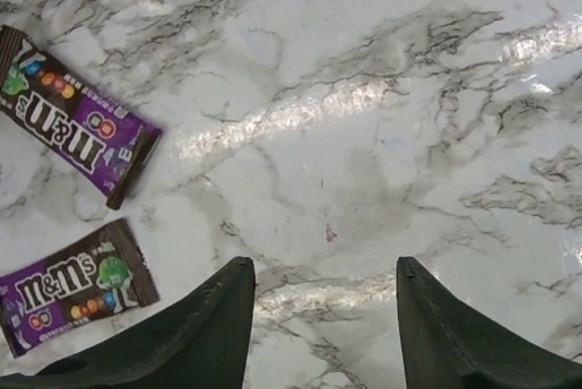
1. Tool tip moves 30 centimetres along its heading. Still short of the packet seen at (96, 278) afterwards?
No.
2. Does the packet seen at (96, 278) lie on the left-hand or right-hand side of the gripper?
Left.
